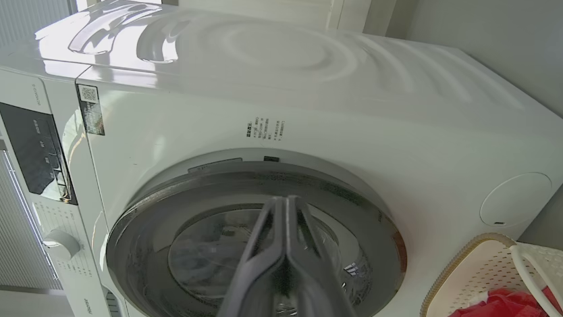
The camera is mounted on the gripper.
What depth does the camera see the control panel near (35,147) at?
1: 26.0 centimeters
2: 44.3 centimeters
2
What's the camera's distance to pixel (480,114)?
1: 75.1 centimeters
2: 27.5 centimeters
3: 45.4 centimeters
3
Pixel (507,12): more than 30 centimeters from the lens or not?
1: Yes
2: No
1
Work out how far pixel (215,166) is from the camera's viewpoint.
1: 18.0 centimeters
2: 41.2 centimeters
3: 27.2 centimeters
2
Which of pixel (462,9) and pixel (42,130) is at the front, depth-wise?
1: pixel (42,130)
2: pixel (462,9)
1
How much distance separates the camera from pixel (161,110)?
1: 77.8 centimeters
2: 39.7 centimeters
2
